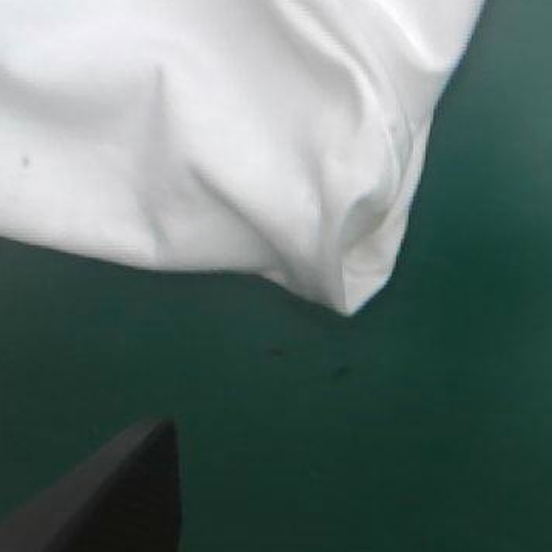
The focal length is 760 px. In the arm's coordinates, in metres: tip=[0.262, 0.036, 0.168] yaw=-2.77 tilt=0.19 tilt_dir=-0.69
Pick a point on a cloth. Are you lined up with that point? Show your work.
Cloth: pixel (171, 107)
Where the gripper would land: (405, 334)
Offset right in the image ≈ -0.058 m
Offset up in the image ≈ 0.059 m
Image right, in the arm's axes = (cos(yaw), sin(yaw)) = (cos(-2.77), sin(-2.77)) = (-0.932, -0.363)
Image up, in the arm's axes = (-sin(yaw), cos(yaw)) = (0.363, -0.932)
Move = offset right · image right + offset up · image up = -0.058 · (-0.932, -0.363) + 0.059 · (0.363, -0.932) = (0.075, -0.034) m
Target = tip + move = (0.262, 0.036) + (0.075, -0.034) = (0.337, 0.002) m
Distance to move = √(0.075² + (-0.034)²) = 0.082 m
Lined up (within 0.02 m)? 0.082 ≥ 0.02, so no
